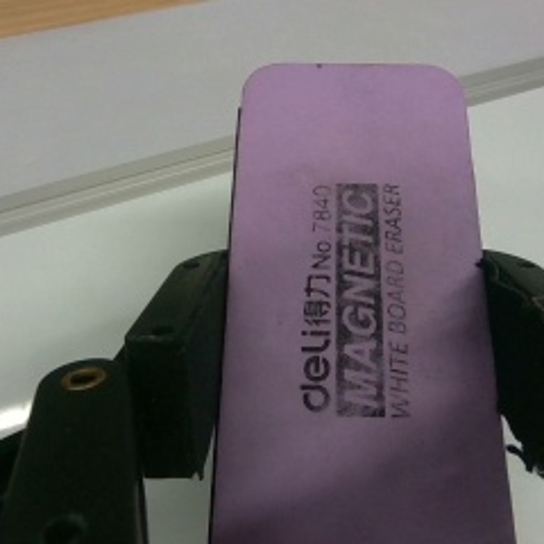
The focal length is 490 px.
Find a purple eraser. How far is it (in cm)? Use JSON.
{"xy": [361, 456], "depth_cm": 7.7}
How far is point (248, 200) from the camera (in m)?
0.093
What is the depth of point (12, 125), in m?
0.218
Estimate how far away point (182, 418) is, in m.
0.069
